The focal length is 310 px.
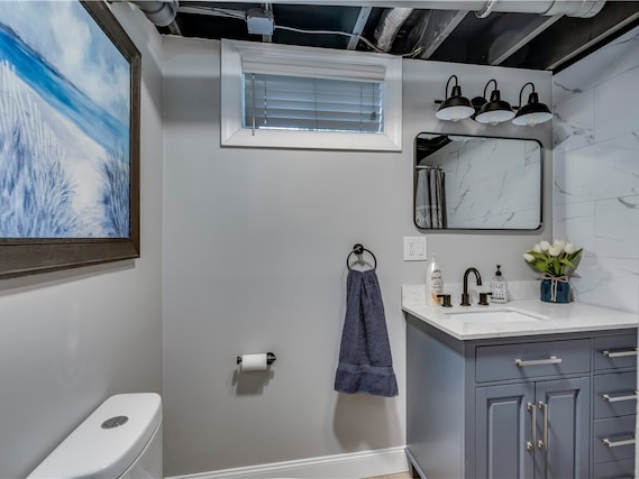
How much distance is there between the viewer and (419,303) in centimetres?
165

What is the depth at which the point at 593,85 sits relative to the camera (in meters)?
1.58

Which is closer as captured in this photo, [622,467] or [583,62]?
[622,467]

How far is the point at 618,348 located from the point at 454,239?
31.8 inches

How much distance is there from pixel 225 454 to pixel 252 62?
1.96m

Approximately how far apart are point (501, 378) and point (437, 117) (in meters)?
1.31

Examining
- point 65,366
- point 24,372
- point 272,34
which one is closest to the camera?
point 24,372

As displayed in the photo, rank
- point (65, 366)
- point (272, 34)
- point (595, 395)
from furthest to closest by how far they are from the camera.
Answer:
1. point (272, 34)
2. point (595, 395)
3. point (65, 366)

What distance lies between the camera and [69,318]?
80 centimetres

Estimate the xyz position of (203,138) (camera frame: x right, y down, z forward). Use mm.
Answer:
(-565, -496, 1524)

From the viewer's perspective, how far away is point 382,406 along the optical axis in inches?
64.3

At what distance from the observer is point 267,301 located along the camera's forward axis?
5.11 ft

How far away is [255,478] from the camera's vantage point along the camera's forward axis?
1.54m

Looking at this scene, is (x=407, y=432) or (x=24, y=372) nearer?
(x=24, y=372)

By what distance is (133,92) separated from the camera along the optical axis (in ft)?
3.68

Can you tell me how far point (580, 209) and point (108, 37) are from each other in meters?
2.24

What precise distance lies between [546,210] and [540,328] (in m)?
0.95

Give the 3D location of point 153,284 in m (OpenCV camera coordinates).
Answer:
(-0.73, 0.20, 1.38)

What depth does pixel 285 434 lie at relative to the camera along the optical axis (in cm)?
157

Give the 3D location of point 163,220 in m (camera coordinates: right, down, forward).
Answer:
(-0.75, -0.09, 1.50)

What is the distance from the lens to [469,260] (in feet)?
5.59

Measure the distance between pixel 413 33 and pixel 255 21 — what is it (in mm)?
783

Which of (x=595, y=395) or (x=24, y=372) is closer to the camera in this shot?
(x=24, y=372)
